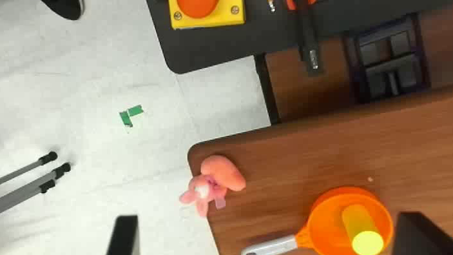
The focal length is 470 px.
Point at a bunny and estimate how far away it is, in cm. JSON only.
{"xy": [222, 173], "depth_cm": 52.2}
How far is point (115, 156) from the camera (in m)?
1.475
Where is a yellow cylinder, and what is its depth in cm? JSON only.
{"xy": [361, 232], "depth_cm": 48.6}
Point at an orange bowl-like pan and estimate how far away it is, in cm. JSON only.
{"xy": [332, 252], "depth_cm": 53.9}
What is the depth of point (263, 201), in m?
0.565
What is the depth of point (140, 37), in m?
1.267
